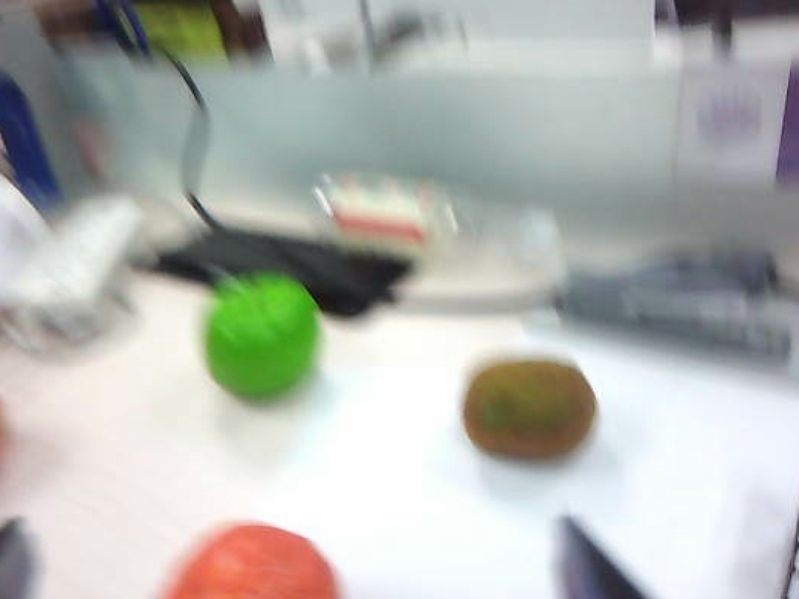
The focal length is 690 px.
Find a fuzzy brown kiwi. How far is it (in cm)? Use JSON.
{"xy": [526, 408], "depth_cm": 35.0}
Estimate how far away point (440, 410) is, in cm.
42.3
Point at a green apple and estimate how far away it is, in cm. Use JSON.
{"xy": [262, 326], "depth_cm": 41.9}
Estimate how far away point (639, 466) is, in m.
0.361
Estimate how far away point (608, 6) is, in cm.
58.1
